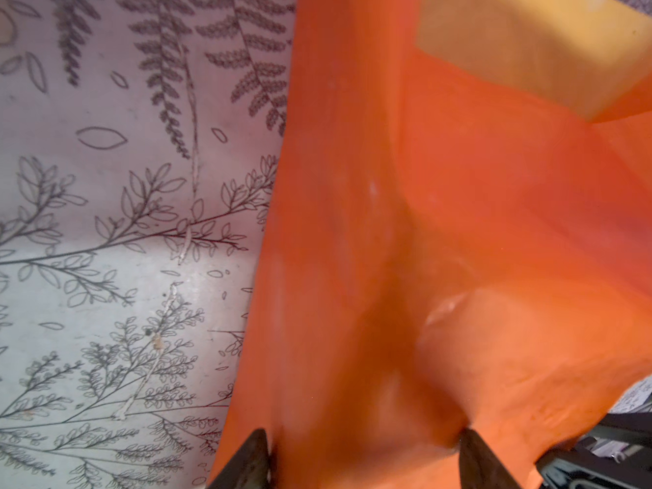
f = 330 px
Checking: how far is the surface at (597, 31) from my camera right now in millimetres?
about 132mm
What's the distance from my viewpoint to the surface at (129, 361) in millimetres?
about 132mm
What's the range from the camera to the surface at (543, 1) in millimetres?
about 117mm
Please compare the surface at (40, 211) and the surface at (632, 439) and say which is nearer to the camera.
the surface at (40, 211)
